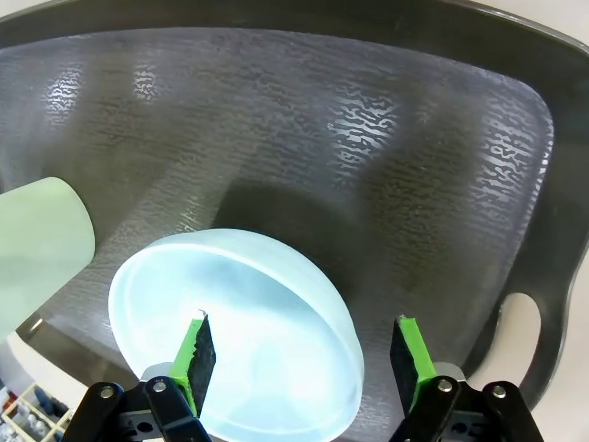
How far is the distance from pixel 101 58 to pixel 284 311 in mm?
159

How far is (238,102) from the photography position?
0.151m

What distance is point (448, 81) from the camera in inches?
4.86

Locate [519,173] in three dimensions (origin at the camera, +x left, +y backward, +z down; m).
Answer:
(-0.091, -0.127, -0.020)

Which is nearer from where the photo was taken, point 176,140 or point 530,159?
point 530,159

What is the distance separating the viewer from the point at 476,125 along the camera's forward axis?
0.127 m

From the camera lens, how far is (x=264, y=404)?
0.147m

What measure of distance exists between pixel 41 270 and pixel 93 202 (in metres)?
0.055

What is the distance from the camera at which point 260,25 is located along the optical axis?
0.439 feet

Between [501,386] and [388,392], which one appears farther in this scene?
[388,392]

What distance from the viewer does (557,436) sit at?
17.3 centimetres

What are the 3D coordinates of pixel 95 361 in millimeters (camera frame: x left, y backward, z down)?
(173, -268, 121)

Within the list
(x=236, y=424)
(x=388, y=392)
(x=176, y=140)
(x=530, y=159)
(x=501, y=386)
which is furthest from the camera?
(x=388, y=392)

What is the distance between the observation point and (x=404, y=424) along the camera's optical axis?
0.081m

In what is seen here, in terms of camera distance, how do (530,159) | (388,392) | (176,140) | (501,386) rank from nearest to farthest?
(501,386) → (530,159) → (176,140) → (388,392)

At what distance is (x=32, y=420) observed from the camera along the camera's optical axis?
2.112 metres

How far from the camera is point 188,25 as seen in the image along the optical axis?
0.468 ft

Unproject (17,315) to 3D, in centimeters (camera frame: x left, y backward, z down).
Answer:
(14.2, -14.4, 4.8)

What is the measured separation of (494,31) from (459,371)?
11.1 centimetres

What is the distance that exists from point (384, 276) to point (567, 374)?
133mm

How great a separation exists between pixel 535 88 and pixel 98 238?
9.65 inches

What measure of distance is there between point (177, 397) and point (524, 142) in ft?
0.496
